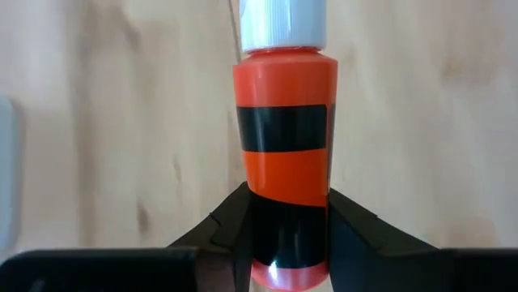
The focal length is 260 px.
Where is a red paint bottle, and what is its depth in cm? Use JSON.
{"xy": [285, 146], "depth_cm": 7.7}
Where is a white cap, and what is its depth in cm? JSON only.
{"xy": [282, 23], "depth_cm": 7.2}
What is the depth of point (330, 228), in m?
0.085
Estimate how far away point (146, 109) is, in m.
0.190
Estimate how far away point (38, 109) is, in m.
0.200
